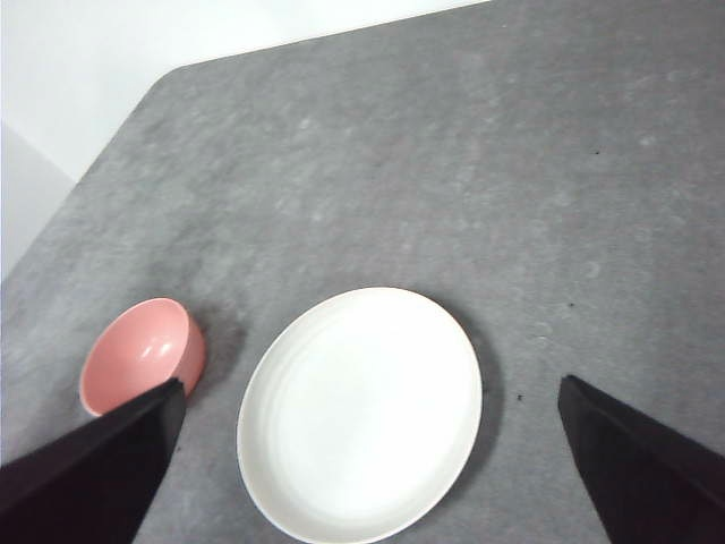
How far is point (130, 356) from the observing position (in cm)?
53.1

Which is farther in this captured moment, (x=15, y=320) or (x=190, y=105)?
(x=190, y=105)

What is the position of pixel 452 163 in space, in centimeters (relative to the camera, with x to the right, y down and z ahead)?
(8.4, -11.1, 53.0)

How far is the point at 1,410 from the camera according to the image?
59.5 centimetres

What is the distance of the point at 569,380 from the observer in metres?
0.119

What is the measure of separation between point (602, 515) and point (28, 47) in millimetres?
1264

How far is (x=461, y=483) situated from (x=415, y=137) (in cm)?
37.5

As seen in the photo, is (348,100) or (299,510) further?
(348,100)

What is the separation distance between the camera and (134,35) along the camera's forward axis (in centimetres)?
93.9

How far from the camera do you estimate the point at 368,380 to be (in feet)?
1.373

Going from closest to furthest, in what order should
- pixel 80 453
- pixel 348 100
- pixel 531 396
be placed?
pixel 80 453, pixel 531 396, pixel 348 100

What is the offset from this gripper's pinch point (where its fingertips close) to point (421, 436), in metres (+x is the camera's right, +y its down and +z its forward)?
(0.036, 0.092, 0.251)

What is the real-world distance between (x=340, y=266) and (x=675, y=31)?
41.3cm

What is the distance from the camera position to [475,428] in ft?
1.138

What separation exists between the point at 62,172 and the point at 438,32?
3.681ft

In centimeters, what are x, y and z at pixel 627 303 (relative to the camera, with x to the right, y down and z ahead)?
(18.6, 2.4, 37.4)

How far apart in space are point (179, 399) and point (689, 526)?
10.4cm

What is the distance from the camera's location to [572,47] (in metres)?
0.562

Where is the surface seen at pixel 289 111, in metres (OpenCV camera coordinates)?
(-0.116, -0.225, 0.724)

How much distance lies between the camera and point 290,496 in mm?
382

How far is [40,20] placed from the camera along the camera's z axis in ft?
3.136

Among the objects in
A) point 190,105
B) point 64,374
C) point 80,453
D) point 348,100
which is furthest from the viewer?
point 190,105

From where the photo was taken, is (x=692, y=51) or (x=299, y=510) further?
(x=692, y=51)

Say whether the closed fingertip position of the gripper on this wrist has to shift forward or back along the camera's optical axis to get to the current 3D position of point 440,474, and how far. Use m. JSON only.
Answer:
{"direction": "forward", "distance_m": 0.225}

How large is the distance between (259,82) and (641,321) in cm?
66.9

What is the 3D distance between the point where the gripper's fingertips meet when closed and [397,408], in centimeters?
28.3

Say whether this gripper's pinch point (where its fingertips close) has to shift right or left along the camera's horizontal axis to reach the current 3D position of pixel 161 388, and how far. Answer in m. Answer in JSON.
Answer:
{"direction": "left", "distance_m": 0.048}
